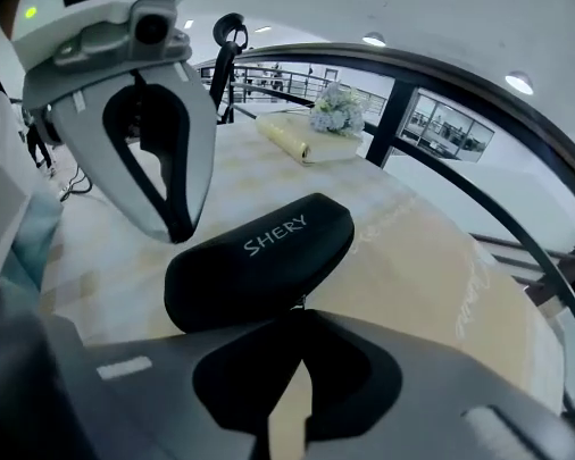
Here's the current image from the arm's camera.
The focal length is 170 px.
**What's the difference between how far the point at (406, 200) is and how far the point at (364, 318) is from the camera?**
0.13 m

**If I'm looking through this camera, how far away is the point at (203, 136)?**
0.09 m

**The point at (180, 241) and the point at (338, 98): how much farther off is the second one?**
0.19 m

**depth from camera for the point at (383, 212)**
0.23 m

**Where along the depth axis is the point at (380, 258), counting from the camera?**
0.17 m

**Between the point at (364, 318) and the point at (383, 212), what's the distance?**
0.16 m

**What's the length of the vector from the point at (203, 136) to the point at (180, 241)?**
0.06 m

